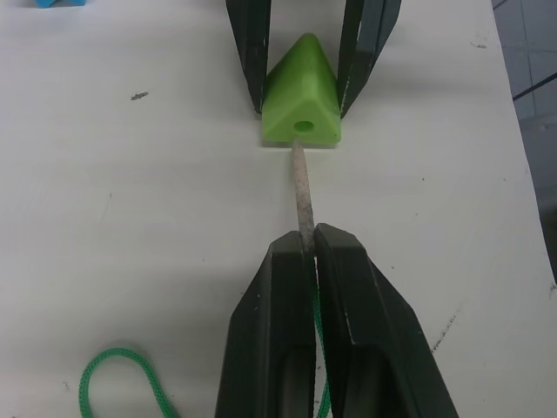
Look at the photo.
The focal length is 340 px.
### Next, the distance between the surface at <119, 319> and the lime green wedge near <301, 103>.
9.7 centimeters

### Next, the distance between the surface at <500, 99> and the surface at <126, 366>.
18.3 centimeters

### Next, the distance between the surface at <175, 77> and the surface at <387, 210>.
10.7 centimeters

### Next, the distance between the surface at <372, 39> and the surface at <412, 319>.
9.7 centimeters

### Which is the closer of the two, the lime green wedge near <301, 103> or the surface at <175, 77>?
the lime green wedge near <301, 103>

